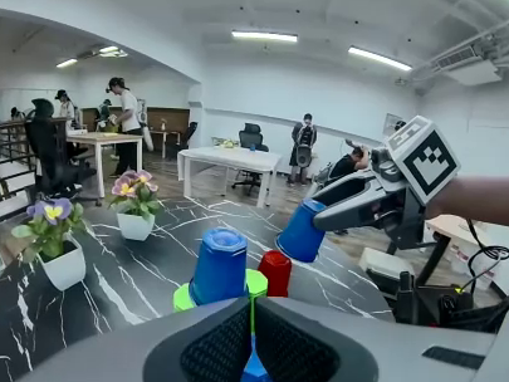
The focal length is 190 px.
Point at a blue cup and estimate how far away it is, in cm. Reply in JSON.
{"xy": [299, 241], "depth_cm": 25.8}
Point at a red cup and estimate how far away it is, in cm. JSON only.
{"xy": [274, 267], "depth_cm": 28.8}
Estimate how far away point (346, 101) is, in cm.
383.5
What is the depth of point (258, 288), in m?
0.237
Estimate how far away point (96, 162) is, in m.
1.915
